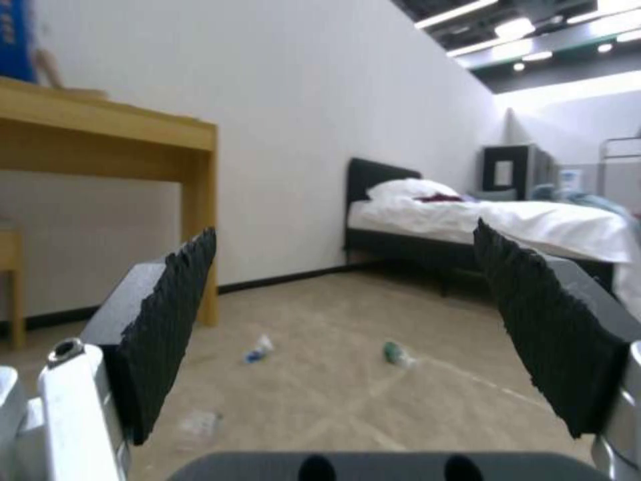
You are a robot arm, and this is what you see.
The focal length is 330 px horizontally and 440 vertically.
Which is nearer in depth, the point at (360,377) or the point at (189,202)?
The point at (360,377), by the look of it.

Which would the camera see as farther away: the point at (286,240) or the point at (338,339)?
Probably the point at (286,240).

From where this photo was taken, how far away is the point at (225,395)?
It's about 113 centimeters away.

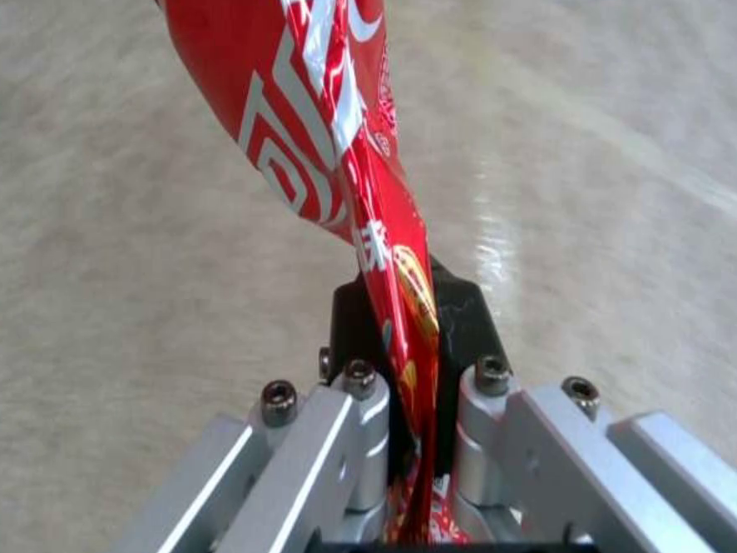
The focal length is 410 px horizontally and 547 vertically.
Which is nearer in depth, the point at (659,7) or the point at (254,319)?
The point at (254,319), by the look of it.

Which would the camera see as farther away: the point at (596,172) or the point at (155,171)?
Probably the point at (596,172).

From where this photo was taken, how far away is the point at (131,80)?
It's about 25 centimeters away.

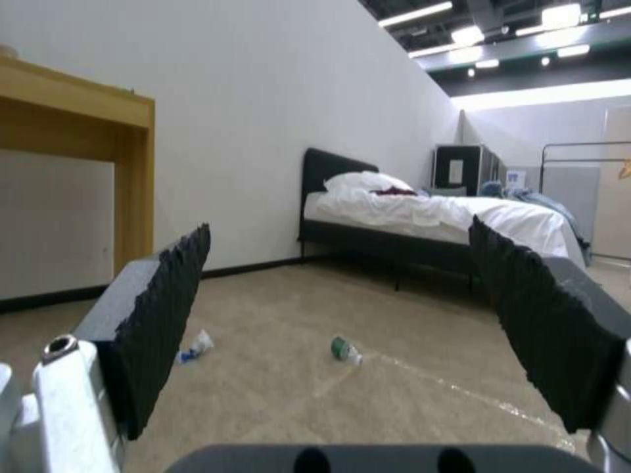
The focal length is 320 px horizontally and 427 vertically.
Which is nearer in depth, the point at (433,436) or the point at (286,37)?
The point at (433,436), by the look of it.

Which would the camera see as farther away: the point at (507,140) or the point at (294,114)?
Probably the point at (507,140).

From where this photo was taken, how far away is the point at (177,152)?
It's about 206 centimeters away.

